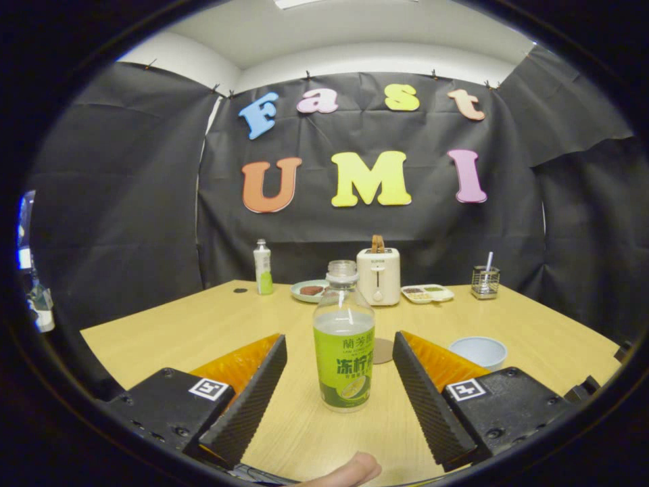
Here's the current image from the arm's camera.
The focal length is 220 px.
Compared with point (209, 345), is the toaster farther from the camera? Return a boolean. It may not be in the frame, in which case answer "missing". True
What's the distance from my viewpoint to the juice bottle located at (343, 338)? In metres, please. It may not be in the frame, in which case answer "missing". 0.170 meters.
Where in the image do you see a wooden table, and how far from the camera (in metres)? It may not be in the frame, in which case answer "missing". (190, 325), 0.402 meters
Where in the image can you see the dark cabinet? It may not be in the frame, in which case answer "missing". missing
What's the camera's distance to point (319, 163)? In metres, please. 0.919 meters.
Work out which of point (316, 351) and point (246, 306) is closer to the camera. Point (316, 351).
